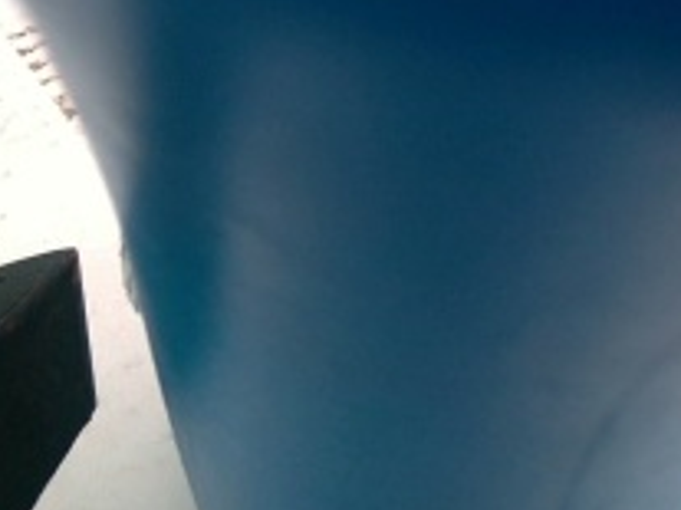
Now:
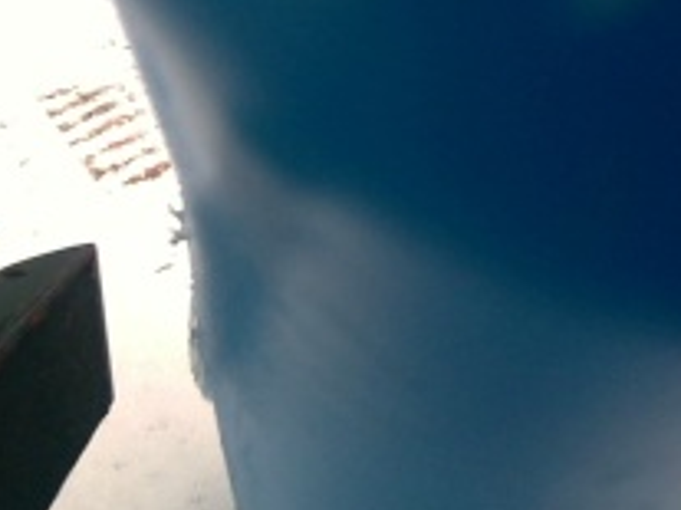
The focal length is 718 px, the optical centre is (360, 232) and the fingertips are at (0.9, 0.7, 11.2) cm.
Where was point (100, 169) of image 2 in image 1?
[73, 108]
